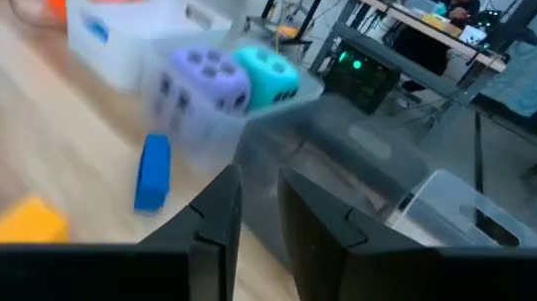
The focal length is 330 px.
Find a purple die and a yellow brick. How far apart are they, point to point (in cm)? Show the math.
Purple die: at (208, 67), depth ≈ 32.9 cm
Yellow brick: at (29, 223), depth ≈ 19.6 cm
Gap across the image ≈ 15.5 cm
Depth gap = 32.9 − 19.6 = 13.3 cm
Distance = √(gap across the image² + depth gap²) = √(15.5² + 13.3²) = 20.4 cm
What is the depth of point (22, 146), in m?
0.28
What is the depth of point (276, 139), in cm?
36.7
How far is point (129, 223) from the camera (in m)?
0.26
